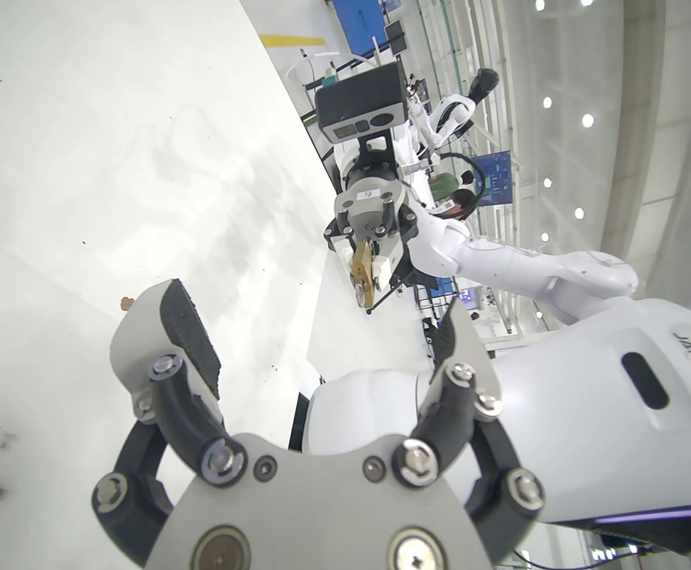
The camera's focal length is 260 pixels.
Point (538, 124) — depth? 4.18 m.
distance from camera to point (501, 195)? 4.97 m.
Where along the depth axis is point (546, 106), counting from the camera? 3.90 m.
Depth check: is point (515, 393) in front of point (574, 198) from the camera's point of view? Write 1 for yes and 0 for no. 1
Which is at less depth: point (243, 215) or point (543, 167)? Point (243, 215).
